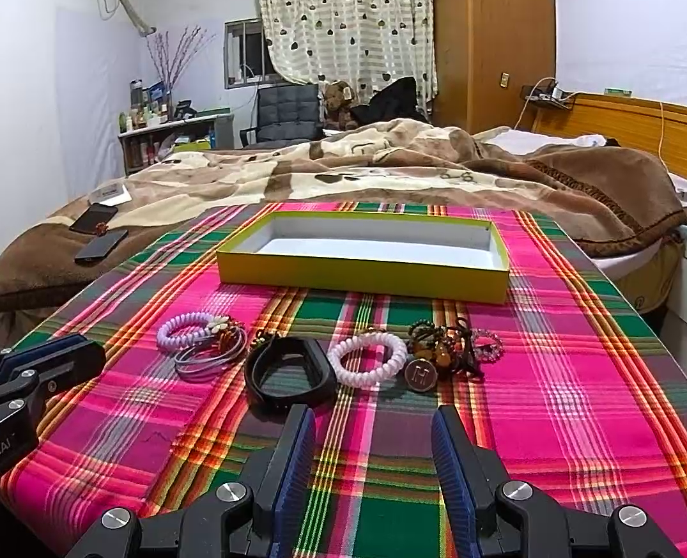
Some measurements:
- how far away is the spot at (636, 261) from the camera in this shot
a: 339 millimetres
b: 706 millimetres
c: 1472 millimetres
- b
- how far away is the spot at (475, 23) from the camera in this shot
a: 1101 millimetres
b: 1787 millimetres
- b
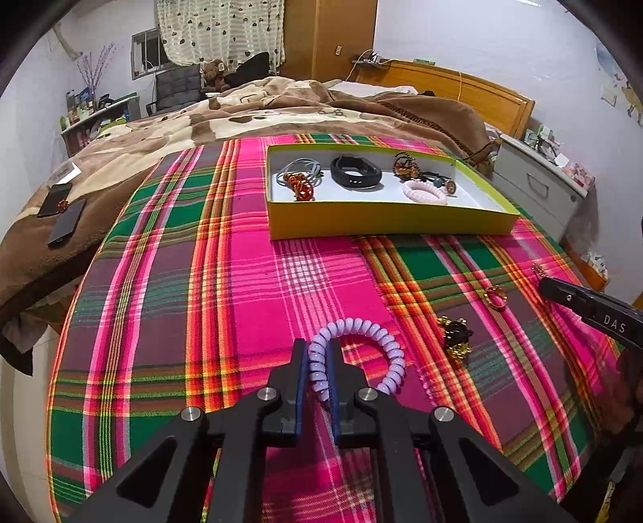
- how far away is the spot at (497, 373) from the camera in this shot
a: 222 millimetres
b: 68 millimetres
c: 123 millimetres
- c
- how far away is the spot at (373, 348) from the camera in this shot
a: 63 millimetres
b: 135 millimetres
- b
